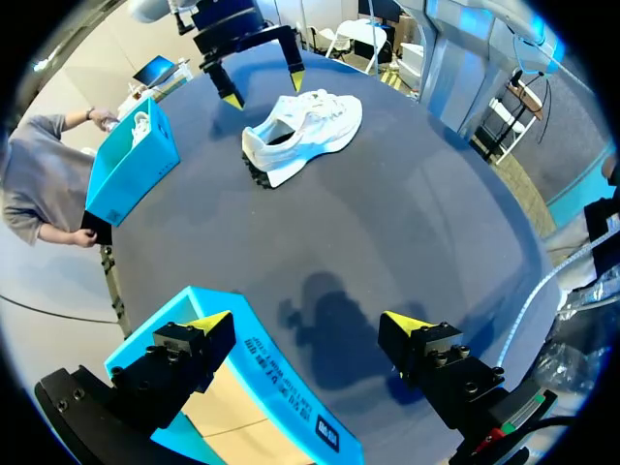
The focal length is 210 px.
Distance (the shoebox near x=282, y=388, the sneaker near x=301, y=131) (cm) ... 38.6
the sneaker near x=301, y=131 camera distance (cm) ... 31.3
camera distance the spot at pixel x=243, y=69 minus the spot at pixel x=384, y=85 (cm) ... 13.8
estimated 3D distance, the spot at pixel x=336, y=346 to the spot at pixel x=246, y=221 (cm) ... 27.1
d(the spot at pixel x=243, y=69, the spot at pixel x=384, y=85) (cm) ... 57.4
